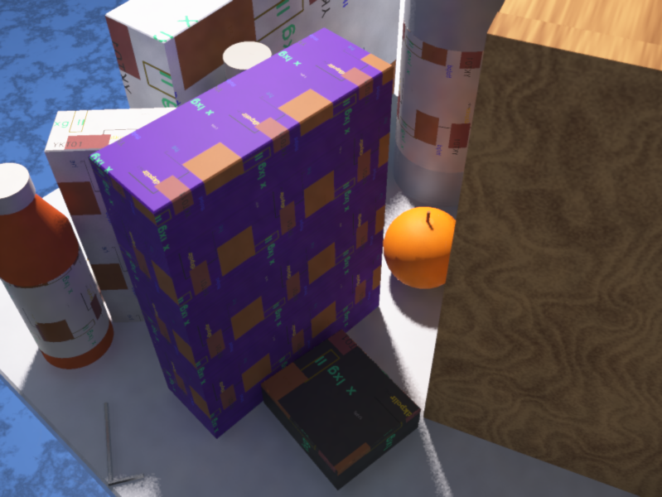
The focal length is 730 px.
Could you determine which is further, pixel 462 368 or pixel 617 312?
pixel 462 368

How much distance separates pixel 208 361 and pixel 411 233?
0.611ft

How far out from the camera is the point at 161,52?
0.456m

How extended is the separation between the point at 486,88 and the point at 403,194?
349mm

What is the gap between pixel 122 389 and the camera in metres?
0.516

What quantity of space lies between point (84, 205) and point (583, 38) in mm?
315

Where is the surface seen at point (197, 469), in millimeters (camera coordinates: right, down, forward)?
(-87, 144, 476)

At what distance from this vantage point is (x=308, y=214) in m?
0.418

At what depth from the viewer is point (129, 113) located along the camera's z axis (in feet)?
1.468

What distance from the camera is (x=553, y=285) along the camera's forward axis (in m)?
0.358

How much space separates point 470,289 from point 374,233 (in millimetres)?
118

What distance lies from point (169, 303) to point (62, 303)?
4.87 inches

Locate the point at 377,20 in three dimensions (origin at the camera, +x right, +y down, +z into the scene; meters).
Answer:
(0.041, -0.201, 0.644)

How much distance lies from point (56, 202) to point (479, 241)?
423 millimetres

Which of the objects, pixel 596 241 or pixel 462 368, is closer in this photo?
pixel 596 241

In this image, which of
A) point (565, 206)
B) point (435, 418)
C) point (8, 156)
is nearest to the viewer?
point (565, 206)

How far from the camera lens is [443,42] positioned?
51.4 cm

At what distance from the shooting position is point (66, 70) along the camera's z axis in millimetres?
2058

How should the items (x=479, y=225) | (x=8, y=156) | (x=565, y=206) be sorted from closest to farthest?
1. (x=565, y=206)
2. (x=479, y=225)
3. (x=8, y=156)

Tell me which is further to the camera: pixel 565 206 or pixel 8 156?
pixel 8 156

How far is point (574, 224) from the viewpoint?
1.067 feet

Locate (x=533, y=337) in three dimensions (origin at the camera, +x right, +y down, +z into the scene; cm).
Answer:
(10.9, 4.8, 39.2)

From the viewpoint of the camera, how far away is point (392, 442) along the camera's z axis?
18.79 inches
